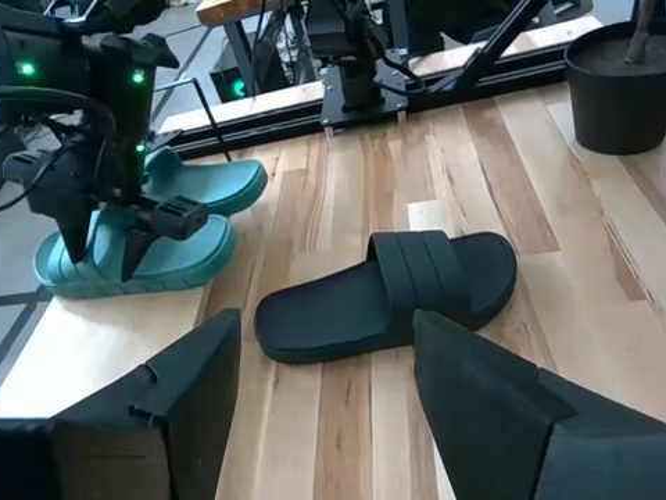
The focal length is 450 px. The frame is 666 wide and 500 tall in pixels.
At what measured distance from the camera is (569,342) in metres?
0.369

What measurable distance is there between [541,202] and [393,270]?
0.206 m

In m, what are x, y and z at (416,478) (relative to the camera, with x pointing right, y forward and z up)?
(0.059, 0.322, -0.162)

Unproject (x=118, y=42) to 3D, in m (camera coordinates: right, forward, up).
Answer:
(-0.148, 0.298, 0.144)

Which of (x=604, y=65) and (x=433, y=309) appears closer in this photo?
(x=433, y=309)

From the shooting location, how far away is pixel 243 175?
51.1 cm

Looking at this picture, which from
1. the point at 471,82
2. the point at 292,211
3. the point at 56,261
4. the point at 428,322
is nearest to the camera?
the point at 428,322

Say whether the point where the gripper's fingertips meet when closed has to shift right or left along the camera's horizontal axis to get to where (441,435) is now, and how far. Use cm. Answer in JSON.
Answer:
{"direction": "right", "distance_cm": 2.1}

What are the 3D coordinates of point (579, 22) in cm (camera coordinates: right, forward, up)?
(38.2, 73.5, 35.4)

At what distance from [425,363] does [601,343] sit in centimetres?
32.8

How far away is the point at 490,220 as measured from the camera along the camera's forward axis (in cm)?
48.5

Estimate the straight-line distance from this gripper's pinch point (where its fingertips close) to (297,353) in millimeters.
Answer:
295

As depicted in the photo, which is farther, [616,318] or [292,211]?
[292,211]

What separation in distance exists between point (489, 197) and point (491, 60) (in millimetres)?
235

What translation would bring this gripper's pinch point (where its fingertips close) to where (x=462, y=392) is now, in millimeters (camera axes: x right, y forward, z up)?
(23, -28, -5)

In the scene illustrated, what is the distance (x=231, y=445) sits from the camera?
36.9 cm

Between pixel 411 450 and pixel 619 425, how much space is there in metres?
0.304

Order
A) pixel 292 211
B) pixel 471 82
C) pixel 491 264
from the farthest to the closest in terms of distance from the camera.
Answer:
pixel 471 82
pixel 292 211
pixel 491 264

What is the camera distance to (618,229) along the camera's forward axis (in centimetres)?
43.8

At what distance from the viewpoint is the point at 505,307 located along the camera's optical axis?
40.5 centimetres

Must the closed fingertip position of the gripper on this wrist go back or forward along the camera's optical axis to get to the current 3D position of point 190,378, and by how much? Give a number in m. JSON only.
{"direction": "back", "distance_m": 0.042}

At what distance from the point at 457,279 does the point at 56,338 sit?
40.2 centimetres

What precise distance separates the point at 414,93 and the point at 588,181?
0.275 metres

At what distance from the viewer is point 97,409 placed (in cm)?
5.8

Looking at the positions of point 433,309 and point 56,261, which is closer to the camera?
point 433,309

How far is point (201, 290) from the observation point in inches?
17.56

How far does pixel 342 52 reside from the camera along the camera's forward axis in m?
0.591
